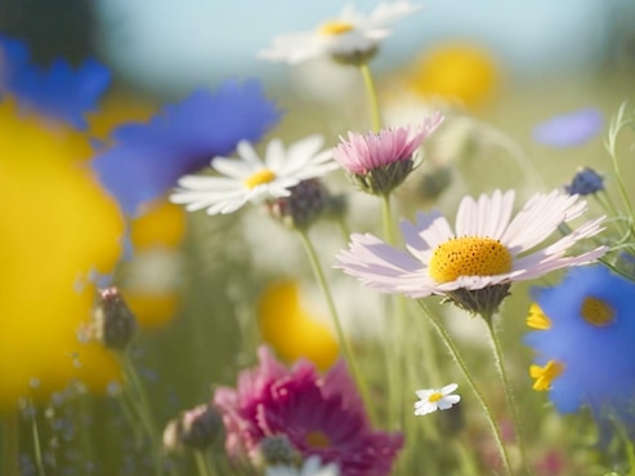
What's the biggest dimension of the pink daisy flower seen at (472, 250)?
Around 5.2 centimeters, longest side.
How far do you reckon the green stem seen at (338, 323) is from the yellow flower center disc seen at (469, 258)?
roughly 8.7 centimeters
